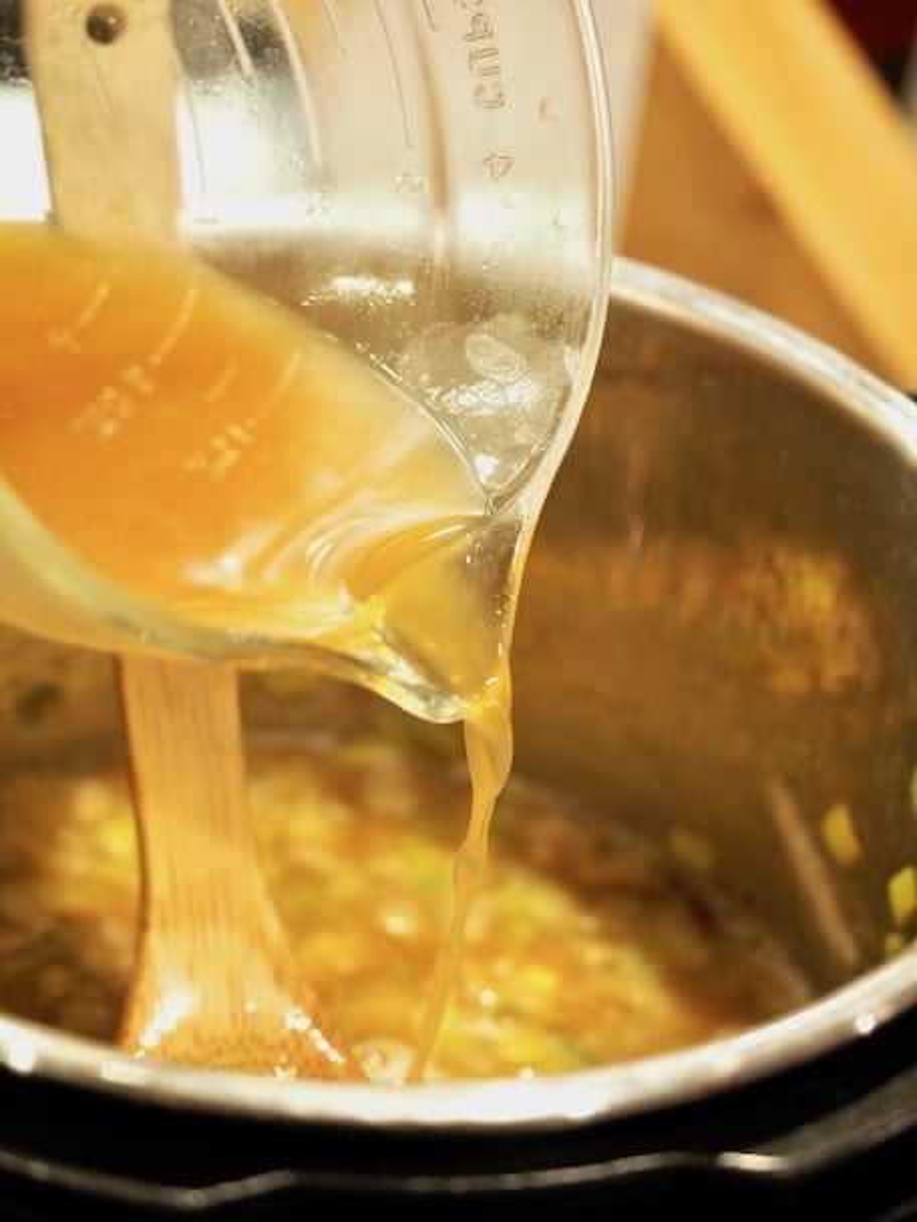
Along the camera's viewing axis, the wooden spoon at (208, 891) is 646 millimetres out.
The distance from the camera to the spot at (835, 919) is 710 millimetres.
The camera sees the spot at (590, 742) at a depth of 772 millimetres.
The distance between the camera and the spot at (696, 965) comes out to 738 millimetres.
